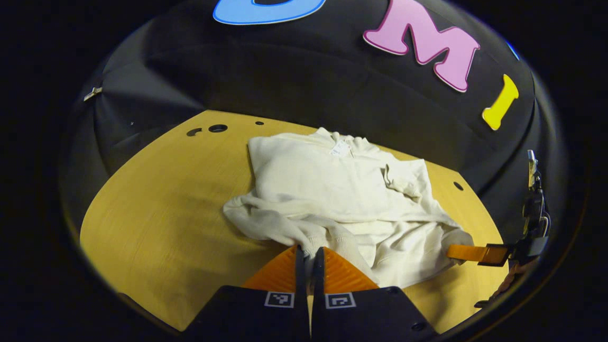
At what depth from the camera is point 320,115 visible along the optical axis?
45.7 centimetres

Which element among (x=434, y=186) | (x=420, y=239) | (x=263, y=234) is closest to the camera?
(x=263, y=234)

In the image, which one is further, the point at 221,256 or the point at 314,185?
the point at 314,185

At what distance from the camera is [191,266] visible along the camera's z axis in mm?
136

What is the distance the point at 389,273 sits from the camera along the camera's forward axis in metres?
0.149

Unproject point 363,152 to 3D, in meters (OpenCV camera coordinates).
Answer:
(0.156, -0.056, 0.423)

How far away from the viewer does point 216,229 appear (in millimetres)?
188

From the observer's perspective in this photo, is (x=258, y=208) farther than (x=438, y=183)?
No

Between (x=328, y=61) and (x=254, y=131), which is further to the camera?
(x=254, y=131)

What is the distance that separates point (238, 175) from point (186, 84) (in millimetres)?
421

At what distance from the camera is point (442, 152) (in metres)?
0.454

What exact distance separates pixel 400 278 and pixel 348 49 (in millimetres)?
489

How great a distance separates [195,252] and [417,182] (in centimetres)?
43.0

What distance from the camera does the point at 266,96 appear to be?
423 mm

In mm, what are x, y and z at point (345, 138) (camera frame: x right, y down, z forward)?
(120, -109, 473)

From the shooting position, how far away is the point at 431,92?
30.5 cm

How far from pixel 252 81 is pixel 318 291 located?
0.487 metres

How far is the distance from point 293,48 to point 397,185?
1.364ft

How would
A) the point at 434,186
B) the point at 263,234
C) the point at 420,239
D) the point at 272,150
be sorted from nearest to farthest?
the point at 263,234, the point at 420,239, the point at 272,150, the point at 434,186

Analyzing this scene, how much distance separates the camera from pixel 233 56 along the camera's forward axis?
0.308 meters

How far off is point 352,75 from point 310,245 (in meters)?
0.406

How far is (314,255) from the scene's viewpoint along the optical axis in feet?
0.399

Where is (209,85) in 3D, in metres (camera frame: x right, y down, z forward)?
(-0.286, -0.291, 0.386)
